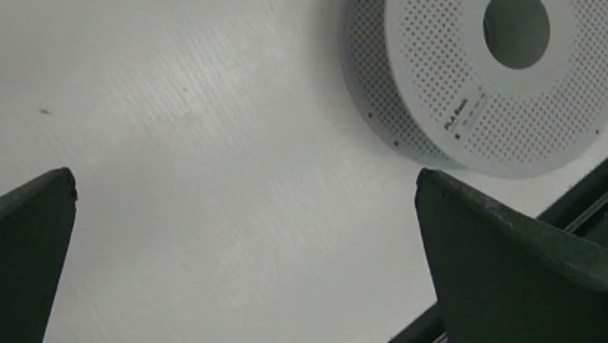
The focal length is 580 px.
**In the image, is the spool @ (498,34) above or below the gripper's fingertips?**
The spool @ (498,34) appears above the gripper's fingertips in the image.

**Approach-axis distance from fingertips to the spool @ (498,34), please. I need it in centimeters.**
Roughly 22.7 cm.

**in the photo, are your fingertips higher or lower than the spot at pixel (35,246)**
In the photo, the fingertips appear higher than the spot at pixel (35,246).

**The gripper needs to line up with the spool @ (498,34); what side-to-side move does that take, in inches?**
About 7.1 in to the right, I think.

